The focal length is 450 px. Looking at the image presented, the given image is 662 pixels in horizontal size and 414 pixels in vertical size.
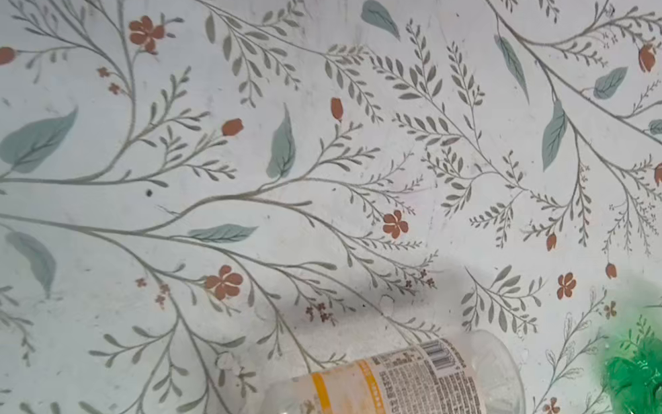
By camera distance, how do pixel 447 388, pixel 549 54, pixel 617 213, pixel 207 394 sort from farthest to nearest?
pixel 617 213, pixel 549 54, pixel 207 394, pixel 447 388

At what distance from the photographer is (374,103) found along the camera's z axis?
0.235 meters

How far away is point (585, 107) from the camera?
26.4 centimetres

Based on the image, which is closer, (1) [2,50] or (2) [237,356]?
(1) [2,50]

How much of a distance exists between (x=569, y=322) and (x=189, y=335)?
0.229 metres

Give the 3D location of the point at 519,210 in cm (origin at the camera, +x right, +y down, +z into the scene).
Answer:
(11.4, 0.2, 25.9)

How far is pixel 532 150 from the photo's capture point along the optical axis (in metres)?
0.258

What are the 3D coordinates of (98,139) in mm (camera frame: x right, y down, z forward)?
(-94, -25, 212)

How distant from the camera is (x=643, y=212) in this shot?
11.06 inches

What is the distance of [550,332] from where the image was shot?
0.889 ft

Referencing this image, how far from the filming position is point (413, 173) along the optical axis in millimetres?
243

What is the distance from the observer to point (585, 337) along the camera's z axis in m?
0.278

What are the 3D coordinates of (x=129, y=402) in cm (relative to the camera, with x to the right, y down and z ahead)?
(-9.0, 8.5, 22.1)

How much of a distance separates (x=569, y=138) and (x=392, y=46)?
125 millimetres

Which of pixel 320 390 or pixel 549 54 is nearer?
pixel 320 390

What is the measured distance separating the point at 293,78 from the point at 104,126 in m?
0.081

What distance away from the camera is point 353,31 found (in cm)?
23.1

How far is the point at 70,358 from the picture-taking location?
216 mm

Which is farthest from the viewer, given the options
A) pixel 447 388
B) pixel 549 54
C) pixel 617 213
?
pixel 617 213

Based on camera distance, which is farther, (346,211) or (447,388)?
(346,211)

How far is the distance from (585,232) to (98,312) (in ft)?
0.894

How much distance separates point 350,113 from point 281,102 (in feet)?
0.110

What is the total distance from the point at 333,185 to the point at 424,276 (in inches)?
2.78
